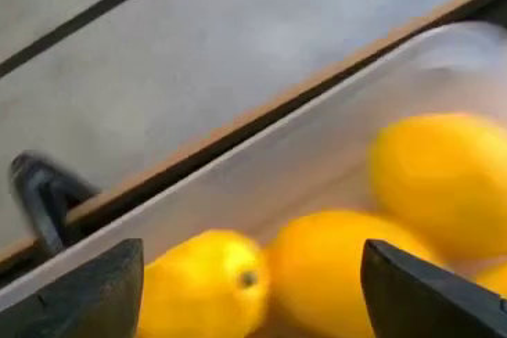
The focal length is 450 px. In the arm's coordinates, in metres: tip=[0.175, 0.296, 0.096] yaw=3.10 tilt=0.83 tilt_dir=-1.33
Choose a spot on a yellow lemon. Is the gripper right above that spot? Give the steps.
Yellow lemon: pixel (316, 245)
Going straight down, the gripper lands at: (297, 306)
Error right in the image ≈ 0.010 m
Error up in the image ≈ 0.019 m
Image right, in the arm's axes = (cos(yaw), sin(yaw)) = (cos(3.10), sin(3.10)) = (-0.999, 0.042)
Image up, in the arm's axes = (-sin(yaw), cos(yaw)) = (-0.042, -0.999)
Move = error right * image right + error up * image up = 0.010 * (-0.999, 0.042) + 0.019 * (-0.042, -0.999) = (-0.011, -0.019) m
Target = tip + move = (0.175, 0.296) + (-0.011, -0.019) = (0.164, 0.277) m
Length of the move = sqrt((-0.011)^2 + (-0.019)^2) = 0.022 m
Lined up (within 0.02 m)? 0.022 >= 0.02, so no
